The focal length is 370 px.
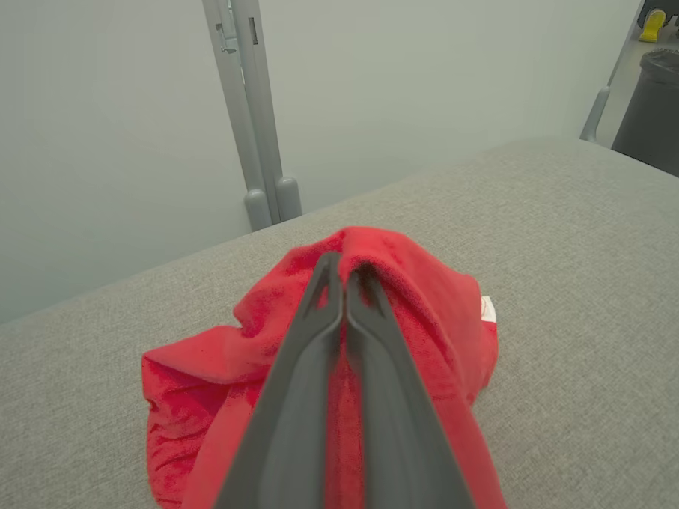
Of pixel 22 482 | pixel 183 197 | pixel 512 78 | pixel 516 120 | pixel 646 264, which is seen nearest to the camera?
pixel 22 482

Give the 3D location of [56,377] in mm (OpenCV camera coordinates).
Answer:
(-198, 87, 249)

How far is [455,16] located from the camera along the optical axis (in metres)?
0.65

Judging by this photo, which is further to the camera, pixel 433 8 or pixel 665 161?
pixel 665 161

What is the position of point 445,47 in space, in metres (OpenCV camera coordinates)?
(0.200, -0.390, 0.676)

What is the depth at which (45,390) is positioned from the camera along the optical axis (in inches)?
9.51

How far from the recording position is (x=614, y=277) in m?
0.31

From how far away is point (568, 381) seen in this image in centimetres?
23.8

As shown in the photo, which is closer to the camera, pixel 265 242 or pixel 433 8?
pixel 265 242

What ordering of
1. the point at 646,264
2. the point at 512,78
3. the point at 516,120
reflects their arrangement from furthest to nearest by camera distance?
the point at 516,120 > the point at 512,78 > the point at 646,264

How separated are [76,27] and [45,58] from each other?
52 mm

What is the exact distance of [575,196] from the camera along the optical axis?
0.40 meters

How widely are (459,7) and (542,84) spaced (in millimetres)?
364

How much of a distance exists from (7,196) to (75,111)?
14.8 centimetres

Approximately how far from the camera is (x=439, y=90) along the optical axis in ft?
2.40

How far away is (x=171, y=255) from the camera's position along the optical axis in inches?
25.10

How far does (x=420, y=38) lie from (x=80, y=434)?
71.6cm

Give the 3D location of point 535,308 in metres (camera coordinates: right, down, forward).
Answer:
(0.148, 0.041, 0.280)

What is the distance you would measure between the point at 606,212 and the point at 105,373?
470 mm

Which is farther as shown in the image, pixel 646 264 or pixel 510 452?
pixel 646 264

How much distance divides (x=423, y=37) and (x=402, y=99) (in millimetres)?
111

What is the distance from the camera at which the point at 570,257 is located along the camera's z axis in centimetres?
32.3

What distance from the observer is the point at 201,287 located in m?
0.32
